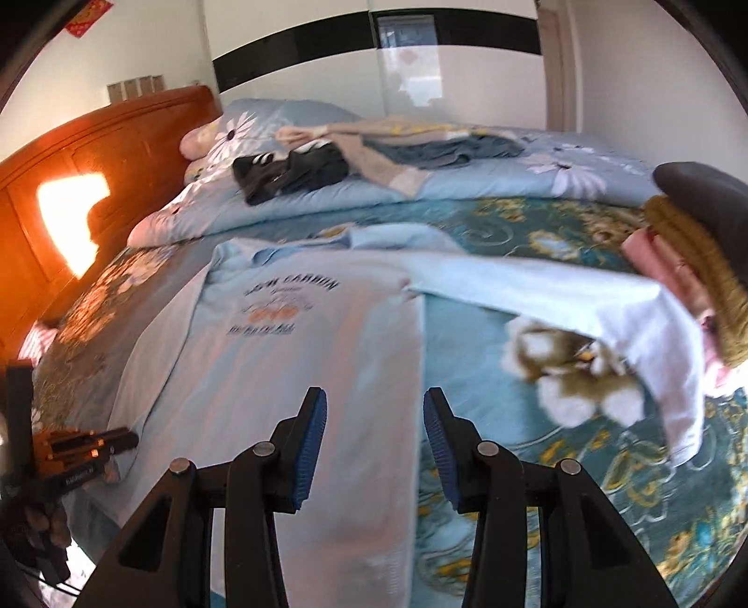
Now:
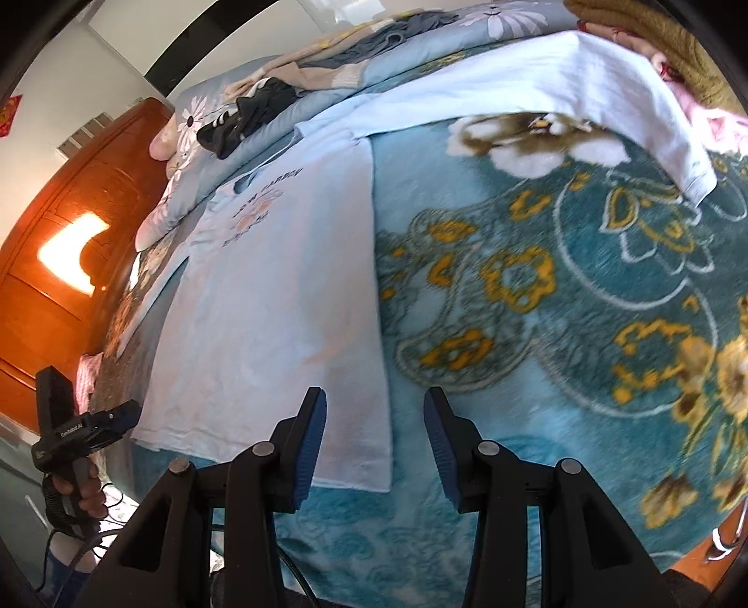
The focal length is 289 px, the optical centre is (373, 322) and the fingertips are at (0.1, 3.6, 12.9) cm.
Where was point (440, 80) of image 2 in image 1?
[521, 277]
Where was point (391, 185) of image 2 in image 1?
[441, 384]
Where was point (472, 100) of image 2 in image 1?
[536, 303]
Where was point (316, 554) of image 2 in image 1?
out of view
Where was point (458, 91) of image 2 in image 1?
[531, 291]
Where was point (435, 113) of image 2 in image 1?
[497, 299]
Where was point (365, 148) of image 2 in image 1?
[420, 311]
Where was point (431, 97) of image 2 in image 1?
[502, 285]
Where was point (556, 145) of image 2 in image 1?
[593, 390]
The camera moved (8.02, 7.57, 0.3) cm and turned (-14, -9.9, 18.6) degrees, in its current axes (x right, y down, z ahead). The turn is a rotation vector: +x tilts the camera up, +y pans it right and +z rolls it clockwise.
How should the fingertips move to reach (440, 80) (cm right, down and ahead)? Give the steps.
In image 1: (521, 277)
Lens distortion: noticeable, but triangulation still works here
Without the rotation = (521, 277) rotated by (14, 9.9, -18.6) degrees = (569, 125)
Disparity in x = 569 - 440 = 129 px
Pixels from centre = 569 - 373 = 196 px
Depth = (focal length * move right - pixels from centre * move ahead) / disparity = (289 * 8.02 - 196 * 0.3) / 129 = (2317.78 - 58.8) / 129 = 2258.98 / 129 = 17.5 cm
Right of the camera ≈ 5.7 cm
Down from the camera ≈ -20.6 cm
Offset = (right, down, depth) - fingertips = (5.7, -20.6, 17.5) - (0.1, 3.6, 12.9) = (5.6, -24.2, 4.6) cm
Between the fingers? no
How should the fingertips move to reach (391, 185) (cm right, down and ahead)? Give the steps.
In image 1: (441, 384)
Lens distortion: small
Without the rotation = (441, 384) rotated by (14, 9.9, -18.6) degrees = (500, 281)
Disparity in x = 500 - 391 = 109 px
Pixels from centre = 500 - 373 = 127 px
Depth = (focal length * move right - pixels from centre * move ahead) / disparity = (289 * 8.02 - 127 * 0.3) / 109 = (2317.78 - 38.1) / 109 = 2279.68 / 109 = 20.9 cm
Right of the camera ≈ 1.5 cm
Down from the camera ≈ -10.8 cm
Offset = (right, down, depth) - fingertips = (1.5, -10.8, 20.9) - (0.1, 3.6, 12.9) = (1.4, -14.4, 8.0) cm
Between the fingers? no
